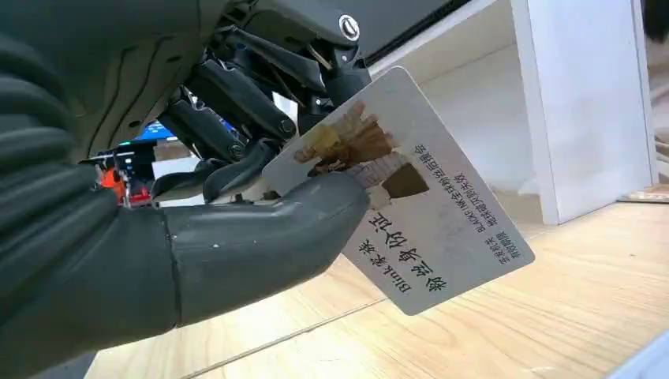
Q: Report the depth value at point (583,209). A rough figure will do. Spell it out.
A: thirty-seven centimetres
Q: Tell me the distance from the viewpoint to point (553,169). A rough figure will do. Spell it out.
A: thirty-six centimetres
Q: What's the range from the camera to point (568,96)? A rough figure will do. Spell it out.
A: thirty-six centimetres
